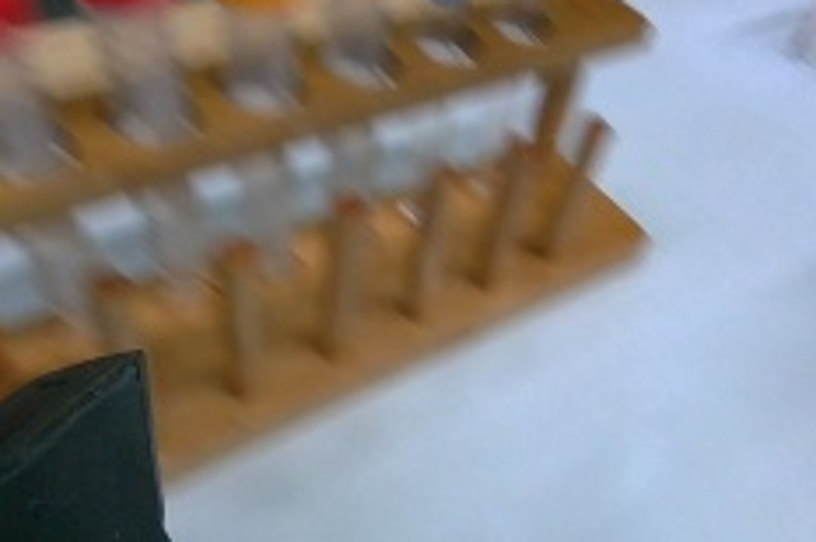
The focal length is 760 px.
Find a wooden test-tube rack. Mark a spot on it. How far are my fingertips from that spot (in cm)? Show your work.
Where the fingertips would meet: pixel (528, 398), depth ≈ 11.2 cm
Wooden test-tube rack: pixel (393, 284), depth ≈ 25.7 cm
Ahead = object depth - fingertip depth = 25.7 - 11.2 = 14.5 cm
Right of the fingertips ≈ -3.2 cm
Down from the fingertips ≈ -3.0 cm
Distance = sqrt(ahead^2 + right^2 + down^2) = sqrt(14.5^2 + (-3.2)^2 + (-3.0)^2) = 15.1 cm
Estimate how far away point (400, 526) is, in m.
0.219
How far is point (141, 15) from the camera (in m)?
0.149
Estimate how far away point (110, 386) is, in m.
0.077
